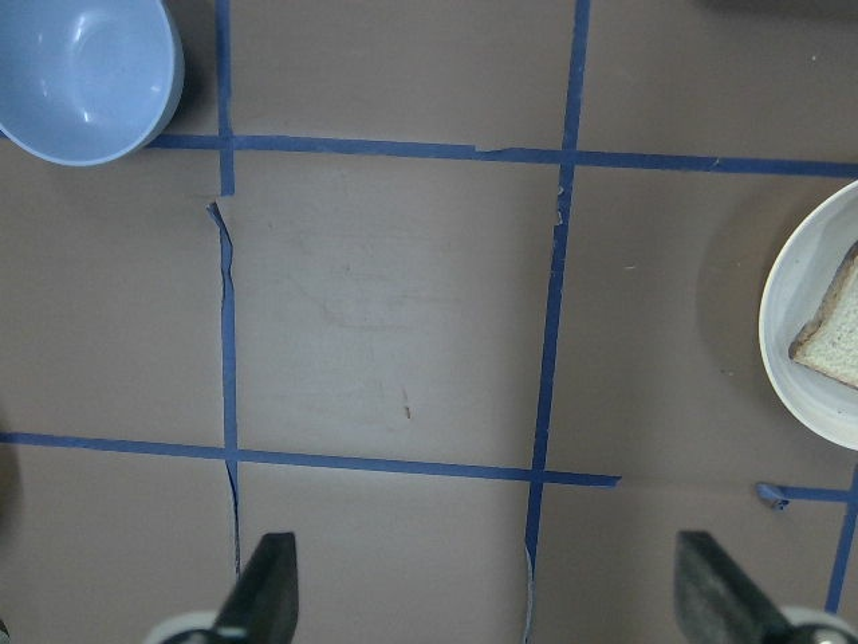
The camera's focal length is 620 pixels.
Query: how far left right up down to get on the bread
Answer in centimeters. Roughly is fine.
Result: 26 centimetres right; 1 centimetre up
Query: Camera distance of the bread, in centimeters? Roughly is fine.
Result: 43 centimetres
